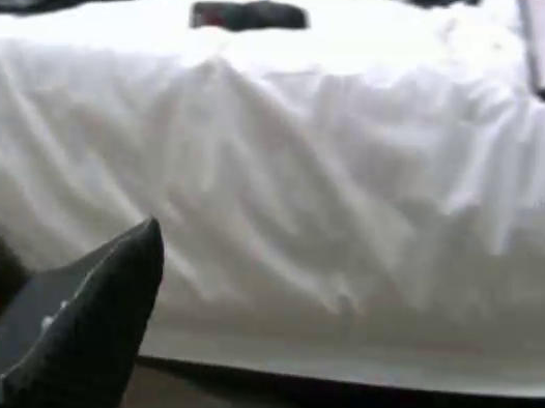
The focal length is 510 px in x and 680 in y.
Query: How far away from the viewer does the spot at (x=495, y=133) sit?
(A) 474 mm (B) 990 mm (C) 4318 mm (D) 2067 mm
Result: A
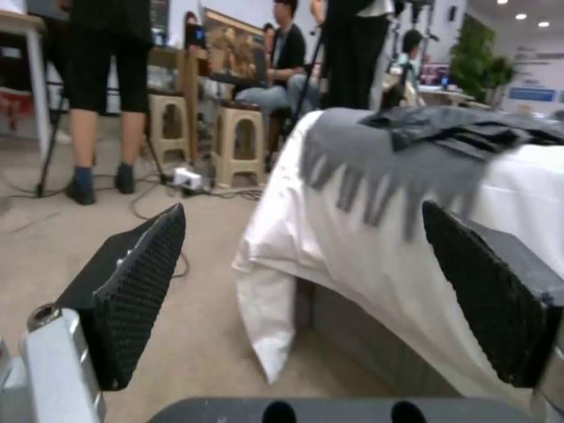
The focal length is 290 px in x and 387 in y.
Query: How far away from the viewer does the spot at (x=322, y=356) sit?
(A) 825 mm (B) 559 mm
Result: A
